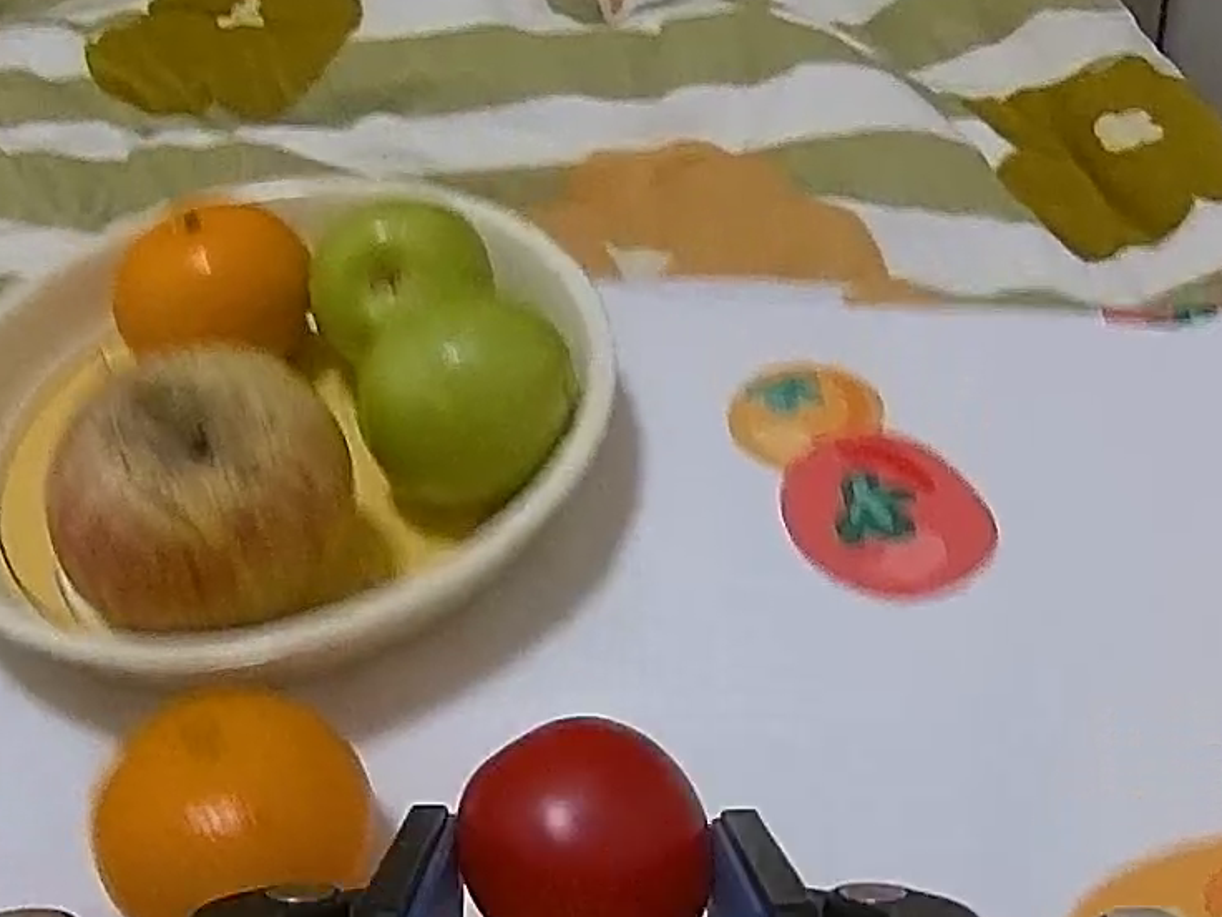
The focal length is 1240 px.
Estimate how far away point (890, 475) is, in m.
0.345
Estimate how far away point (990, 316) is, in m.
0.396
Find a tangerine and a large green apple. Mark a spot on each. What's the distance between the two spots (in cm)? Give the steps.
Tangerine: at (238, 786), depth ≈ 23.0 cm
Large green apple: at (394, 254), depth ≈ 33.7 cm
Difference across the image ≈ 12.9 cm
Depth difference = 33.7 - 23.0 = 10.7 cm
Straight-line distance = √(difference across the image² + depth difference²) = √(12.9² + 10.7²) = 16.8 cm
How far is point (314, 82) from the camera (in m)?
0.862
